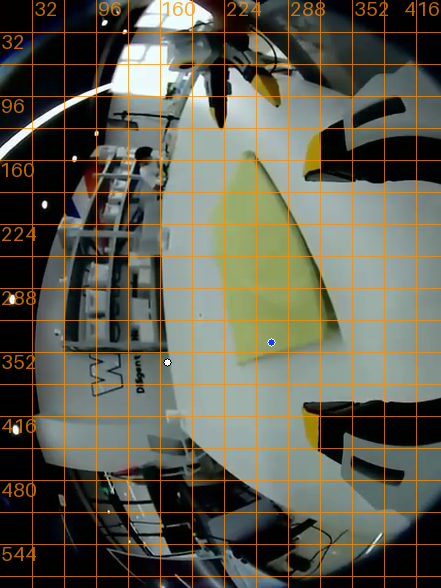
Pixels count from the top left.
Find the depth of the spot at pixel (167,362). Around 250 cm.
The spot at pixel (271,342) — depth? Around 26 cm.
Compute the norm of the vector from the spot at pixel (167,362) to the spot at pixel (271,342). Around 255 cm.
